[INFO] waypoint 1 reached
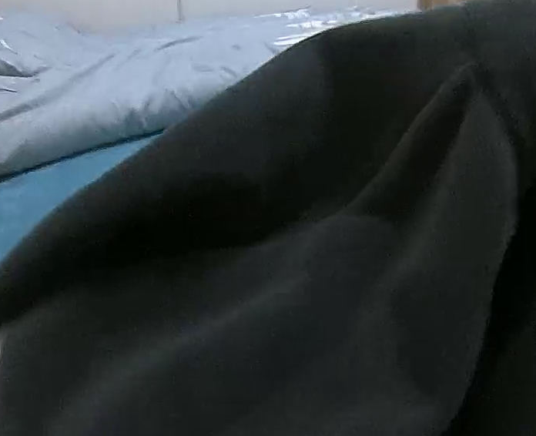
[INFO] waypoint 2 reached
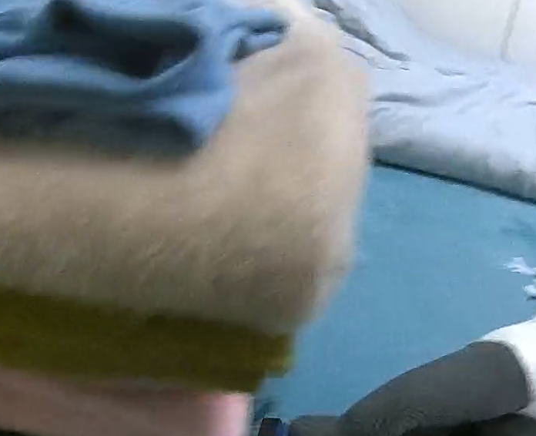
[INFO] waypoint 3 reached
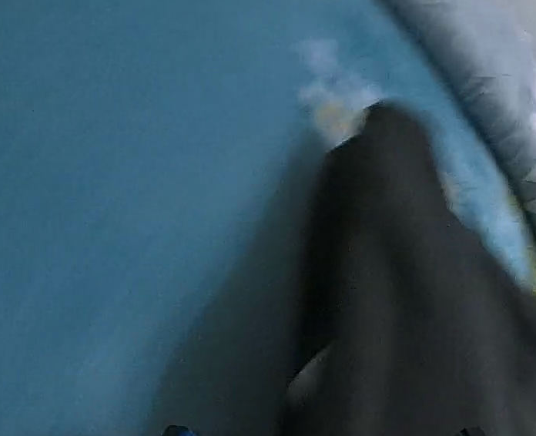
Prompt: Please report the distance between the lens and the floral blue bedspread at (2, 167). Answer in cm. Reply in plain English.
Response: From where the picture was taken, the floral blue bedspread at (2, 167) is about 13.7 centimetres away.

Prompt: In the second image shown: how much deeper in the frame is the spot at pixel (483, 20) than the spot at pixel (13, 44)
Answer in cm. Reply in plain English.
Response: The spot at pixel (483, 20) is farther from the camera than the spot at pixel (13, 44) by 141.8 centimetres.

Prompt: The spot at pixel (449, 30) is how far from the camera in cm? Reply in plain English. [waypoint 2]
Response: Along the camera's viewing axis, the spot at pixel (449, 30) is 162.3 centimetres out.

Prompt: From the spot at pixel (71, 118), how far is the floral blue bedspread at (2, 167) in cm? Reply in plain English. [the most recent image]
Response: Straight-line distance, the spot at pixel (71, 118) to the floral blue bedspread at (2, 167): 3.4 centimetres.

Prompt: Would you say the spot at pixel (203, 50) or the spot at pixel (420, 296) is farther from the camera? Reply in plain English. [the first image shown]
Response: Between the spot at pixel (420, 296) and the spot at pixel (203, 50), the one that lies farther from the camera is the spot at pixel (203, 50).

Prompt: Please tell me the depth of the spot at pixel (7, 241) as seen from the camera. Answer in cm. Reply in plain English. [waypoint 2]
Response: The distance from the camera to the spot at pixel (7, 241) is 14.5 centimetres.

